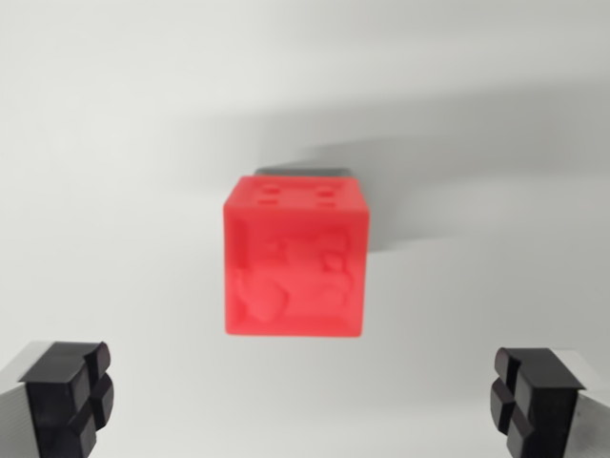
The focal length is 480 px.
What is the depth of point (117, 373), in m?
0.316
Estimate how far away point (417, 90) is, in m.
0.266
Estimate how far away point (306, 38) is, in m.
0.259
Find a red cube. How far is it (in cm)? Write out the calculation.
Position in the image: (295, 229)
Edge pixels: (225, 255), (365, 256)
Size in the image = sqrt((365 - 225)^2 + (256 - 255)^2) = 140 px
Actual size: about 5.3 cm
Distance from the camera = focal length * actual size / size in the image = 480 * 5.3 / 140 = 18.2 cm
